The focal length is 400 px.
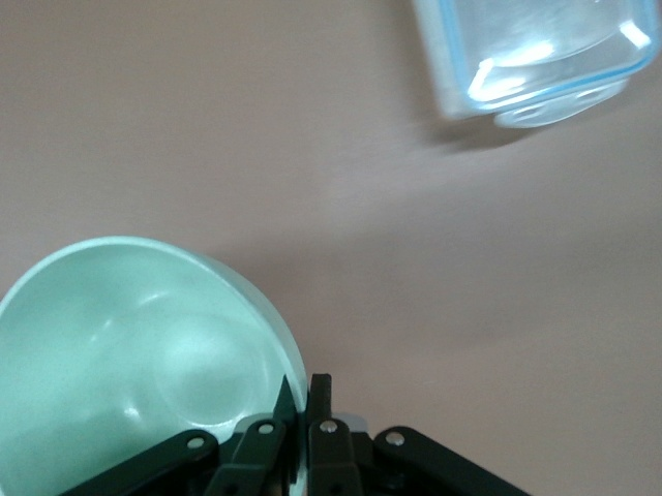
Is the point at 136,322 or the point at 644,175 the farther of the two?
the point at 644,175

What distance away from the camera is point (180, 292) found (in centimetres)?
19.4

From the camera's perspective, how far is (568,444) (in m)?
0.356

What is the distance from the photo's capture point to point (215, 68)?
1.088ft

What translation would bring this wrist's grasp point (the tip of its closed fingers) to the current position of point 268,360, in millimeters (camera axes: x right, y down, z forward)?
(-22, -4, 38)

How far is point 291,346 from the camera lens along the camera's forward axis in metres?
0.153

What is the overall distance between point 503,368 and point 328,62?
30.2 cm

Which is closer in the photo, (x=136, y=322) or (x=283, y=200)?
(x=136, y=322)

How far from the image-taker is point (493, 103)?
260 mm

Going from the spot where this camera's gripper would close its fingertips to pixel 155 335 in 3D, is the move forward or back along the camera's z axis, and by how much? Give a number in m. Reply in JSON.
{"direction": "forward", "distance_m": 0.040}

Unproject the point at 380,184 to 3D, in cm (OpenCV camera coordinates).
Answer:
(3.9, -5.5, 33.7)

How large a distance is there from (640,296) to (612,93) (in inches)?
7.13

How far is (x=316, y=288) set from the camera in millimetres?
350

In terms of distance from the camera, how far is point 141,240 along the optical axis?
0.464ft

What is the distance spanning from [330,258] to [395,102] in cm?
14.1

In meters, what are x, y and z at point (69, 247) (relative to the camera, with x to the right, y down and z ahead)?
(-0.095, -0.001, 0.143)

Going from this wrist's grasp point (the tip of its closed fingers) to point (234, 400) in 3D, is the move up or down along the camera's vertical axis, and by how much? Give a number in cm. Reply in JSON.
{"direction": "down", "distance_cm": 1.9}

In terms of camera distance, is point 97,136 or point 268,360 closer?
point 268,360

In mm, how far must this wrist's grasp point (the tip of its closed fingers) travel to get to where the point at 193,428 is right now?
85

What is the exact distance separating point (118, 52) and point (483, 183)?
0.326 m

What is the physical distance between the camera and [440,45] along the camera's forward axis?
0.268 m

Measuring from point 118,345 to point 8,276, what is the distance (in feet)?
0.821

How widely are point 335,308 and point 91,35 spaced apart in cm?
30.9

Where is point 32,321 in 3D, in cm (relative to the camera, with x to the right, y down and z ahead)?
(-12.1, 2.9, 15.9)

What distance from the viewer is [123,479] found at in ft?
0.309
